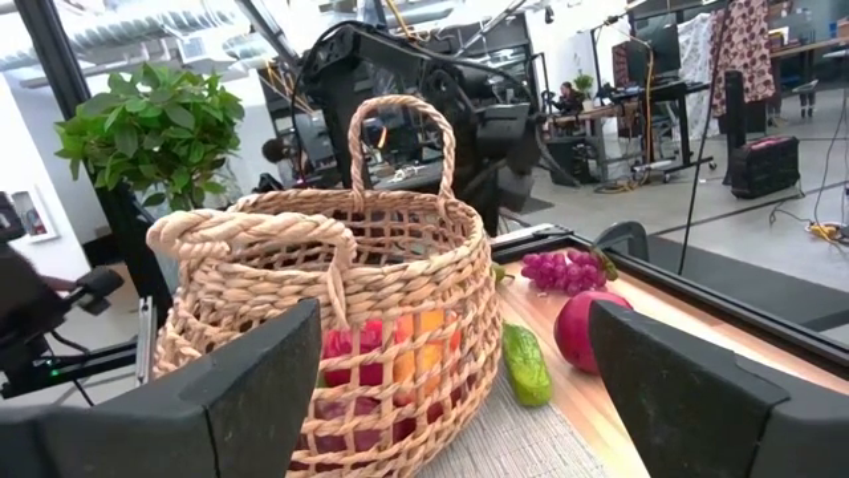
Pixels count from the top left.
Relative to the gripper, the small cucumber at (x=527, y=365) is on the right.
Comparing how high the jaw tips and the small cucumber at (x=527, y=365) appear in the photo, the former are higher.
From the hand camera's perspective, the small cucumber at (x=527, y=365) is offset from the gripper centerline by 19.5 centimetres down.
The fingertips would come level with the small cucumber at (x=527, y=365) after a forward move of 24.0 centimetres.
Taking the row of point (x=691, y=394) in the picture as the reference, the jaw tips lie above it.
